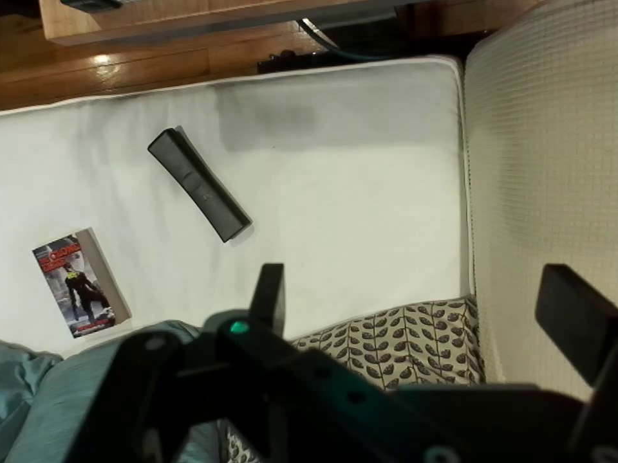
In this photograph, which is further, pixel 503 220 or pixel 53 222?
pixel 53 222

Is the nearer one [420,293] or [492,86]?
[492,86]

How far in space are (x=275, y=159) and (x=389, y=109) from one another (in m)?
0.183

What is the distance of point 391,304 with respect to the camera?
2.343 ft

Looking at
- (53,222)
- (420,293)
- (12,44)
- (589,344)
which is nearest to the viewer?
(589,344)

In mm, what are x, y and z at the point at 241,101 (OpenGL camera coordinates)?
(-101, 196, -712)

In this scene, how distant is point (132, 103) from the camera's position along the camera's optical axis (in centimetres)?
77.0

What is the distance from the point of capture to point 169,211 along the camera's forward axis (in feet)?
2.566

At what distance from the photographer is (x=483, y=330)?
0.660m

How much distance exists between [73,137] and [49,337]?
15.00 inches

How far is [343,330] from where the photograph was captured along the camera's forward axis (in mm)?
725

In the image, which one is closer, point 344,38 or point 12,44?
point 344,38

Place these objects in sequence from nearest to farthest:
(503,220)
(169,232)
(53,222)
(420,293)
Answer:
(503,220), (420,293), (169,232), (53,222)

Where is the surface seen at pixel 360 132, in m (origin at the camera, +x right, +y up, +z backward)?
(0.073, 0.142, -0.672)

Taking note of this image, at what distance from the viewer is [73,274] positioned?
2.692ft

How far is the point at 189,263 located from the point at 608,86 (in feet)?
2.049

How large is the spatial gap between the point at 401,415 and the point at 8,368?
3.293ft

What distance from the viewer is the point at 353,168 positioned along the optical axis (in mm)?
685

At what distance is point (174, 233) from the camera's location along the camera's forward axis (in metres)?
0.788

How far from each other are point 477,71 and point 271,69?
31.5 centimetres

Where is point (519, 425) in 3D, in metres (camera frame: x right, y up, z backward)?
(0.038, -0.035, -0.085)

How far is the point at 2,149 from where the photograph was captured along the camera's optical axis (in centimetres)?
86.1

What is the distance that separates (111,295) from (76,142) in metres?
0.267
